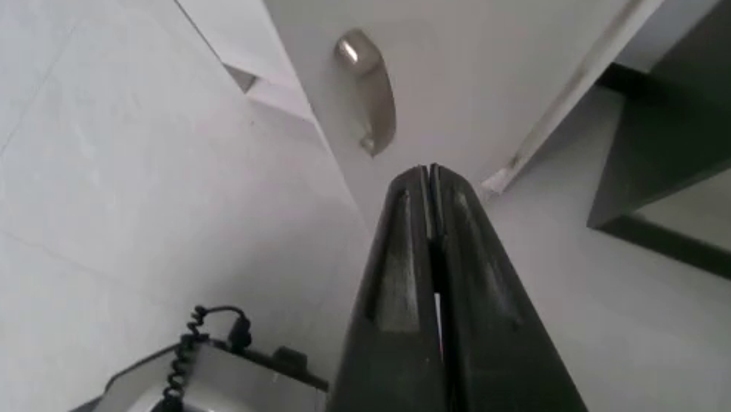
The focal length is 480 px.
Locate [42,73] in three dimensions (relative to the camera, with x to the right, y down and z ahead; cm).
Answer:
(-81.1, -33.5, 126.1)

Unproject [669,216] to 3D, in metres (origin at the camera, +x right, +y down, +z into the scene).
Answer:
(0.495, 0.017, 0.754)

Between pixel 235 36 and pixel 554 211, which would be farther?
pixel 554 211

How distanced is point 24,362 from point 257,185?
631 millimetres

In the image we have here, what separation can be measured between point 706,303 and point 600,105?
47.6 centimetres

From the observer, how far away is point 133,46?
1.243 meters

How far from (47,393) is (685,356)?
133.4 centimetres

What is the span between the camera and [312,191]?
3.597ft

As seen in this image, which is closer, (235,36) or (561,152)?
(235,36)

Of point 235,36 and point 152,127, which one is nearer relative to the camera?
point 235,36

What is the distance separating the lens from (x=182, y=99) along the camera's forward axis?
1193 millimetres

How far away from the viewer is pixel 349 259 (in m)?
1.048

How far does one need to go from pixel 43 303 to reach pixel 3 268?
5.36 inches

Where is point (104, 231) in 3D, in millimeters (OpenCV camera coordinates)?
(-591, 57, 1129)

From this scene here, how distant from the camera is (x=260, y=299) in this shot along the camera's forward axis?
3.428ft

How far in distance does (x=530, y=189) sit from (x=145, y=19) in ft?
3.413

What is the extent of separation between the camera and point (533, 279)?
0.997 metres

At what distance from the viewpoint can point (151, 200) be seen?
1133 mm

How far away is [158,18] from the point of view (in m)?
1.251

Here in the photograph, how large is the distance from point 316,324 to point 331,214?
0.778 ft

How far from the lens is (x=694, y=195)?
0.652 metres
